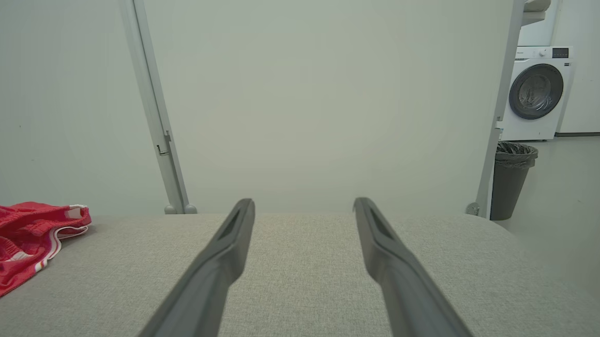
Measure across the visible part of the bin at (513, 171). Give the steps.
Actual size ≈ 35.2 cm
Edge pixels: (505, 220), (518, 143)
Size in pixels = √((518 − 505)² + (220 − 143)²) = 78 px
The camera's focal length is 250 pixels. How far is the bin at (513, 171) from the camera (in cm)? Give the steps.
Distance from the camera = focal length × actual size / size in pixels = 250 × 35.2 / 78 = 112.8 cm
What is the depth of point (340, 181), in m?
0.782
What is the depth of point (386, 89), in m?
0.675
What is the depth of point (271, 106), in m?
0.721
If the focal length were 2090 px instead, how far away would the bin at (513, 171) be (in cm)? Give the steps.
Distance from the camera = focal length × actual size / size in pixels = 2090 × 35.2 / 78 = 943.2 cm
